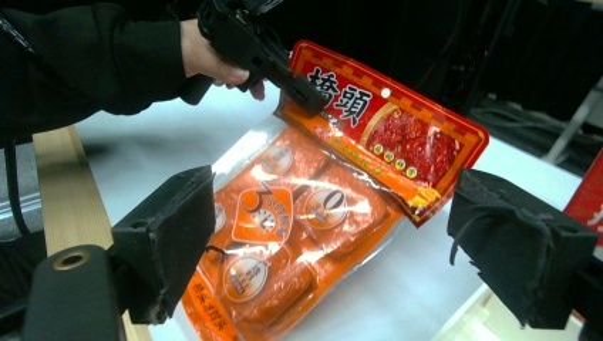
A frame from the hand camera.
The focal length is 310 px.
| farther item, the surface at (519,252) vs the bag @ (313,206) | The bag @ (313,206) |
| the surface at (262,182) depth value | 26.0 cm |
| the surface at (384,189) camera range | 24.2 cm |
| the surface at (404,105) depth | 25.1 cm |
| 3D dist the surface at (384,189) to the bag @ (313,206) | 5.7 cm |
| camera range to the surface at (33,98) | 28.5 cm |
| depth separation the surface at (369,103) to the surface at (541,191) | 10.8 cm |
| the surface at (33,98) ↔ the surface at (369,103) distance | 30.8 cm |
